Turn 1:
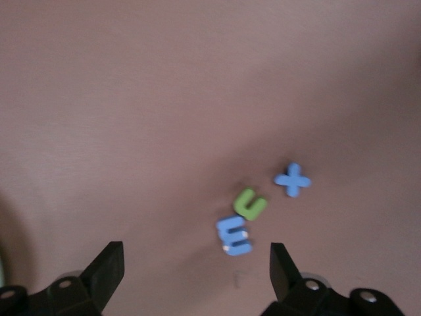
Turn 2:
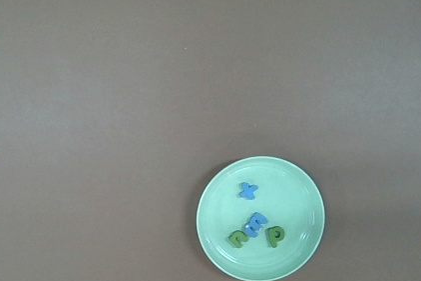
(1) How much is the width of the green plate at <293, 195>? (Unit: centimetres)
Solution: Roughly 20.1cm
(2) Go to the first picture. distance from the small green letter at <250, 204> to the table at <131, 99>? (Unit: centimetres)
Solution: Roughly 13.9cm
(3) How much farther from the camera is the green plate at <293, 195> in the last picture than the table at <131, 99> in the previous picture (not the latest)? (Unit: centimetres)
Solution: 40.3cm
